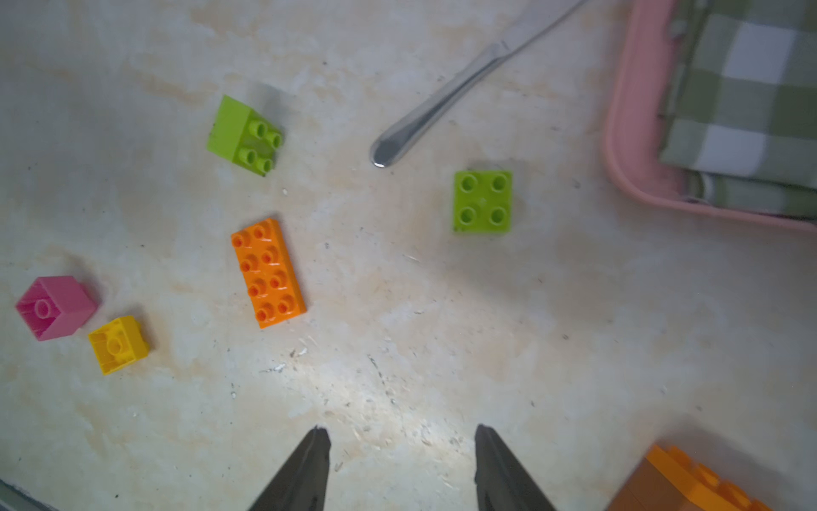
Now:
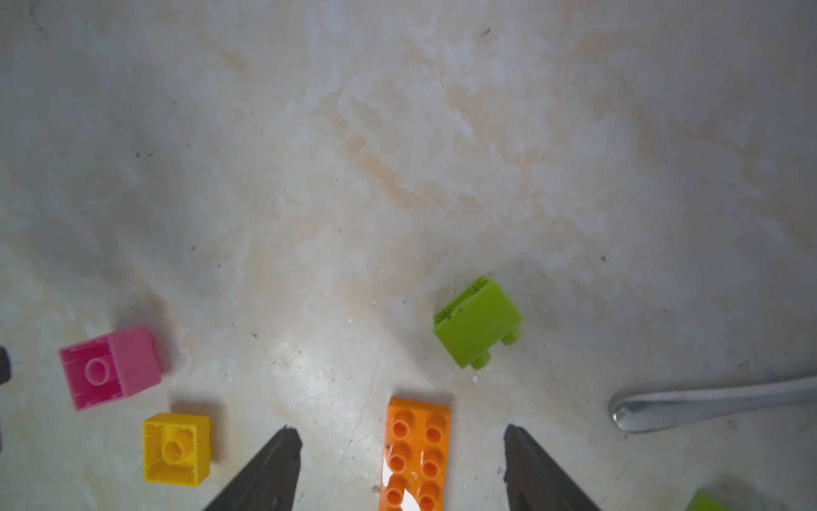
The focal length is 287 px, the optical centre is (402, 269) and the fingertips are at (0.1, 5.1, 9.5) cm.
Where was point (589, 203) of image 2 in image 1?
[300, 33]
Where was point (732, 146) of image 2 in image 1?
out of view
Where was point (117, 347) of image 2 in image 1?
[49, 287]
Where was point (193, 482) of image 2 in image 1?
[133, 358]
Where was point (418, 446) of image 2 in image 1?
[257, 250]
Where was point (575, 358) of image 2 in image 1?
[337, 139]
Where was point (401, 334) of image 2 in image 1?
[228, 189]
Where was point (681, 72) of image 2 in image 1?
out of view
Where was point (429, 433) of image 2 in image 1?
[256, 234]
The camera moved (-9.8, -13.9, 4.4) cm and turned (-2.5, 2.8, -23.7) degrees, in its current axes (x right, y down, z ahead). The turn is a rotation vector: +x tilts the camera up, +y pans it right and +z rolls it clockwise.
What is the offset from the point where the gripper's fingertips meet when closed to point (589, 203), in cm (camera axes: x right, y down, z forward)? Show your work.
Same point in image 1: (300, 33)
Lens distortion: small, but non-square pixels can throw off triangulation
Depth ≈ 13.5 cm
Right of the camera ≈ 8.8 cm
Down from the camera ≈ -2.9 cm
From the fingertips = (right, down, depth) - fingertips = (8.8, -2.9, 13.5) - (0.1, 5.1, 9.5) = (8.7, -8.0, 4.0) cm
Between the fingers? no
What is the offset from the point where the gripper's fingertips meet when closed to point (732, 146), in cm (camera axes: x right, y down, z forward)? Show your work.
Same point in image 1: out of view, so can't triangulate
Depth ≈ 12.6 cm
Right of the camera ≈ 14.5 cm
Down from the camera ≈ -5.1 cm
From the fingertips = (right, down, depth) - fingertips = (14.5, -5.1, 12.6) - (0.1, 5.1, 9.5) = (14.4, -10.2, 3.1) cm
Between the fingers? no
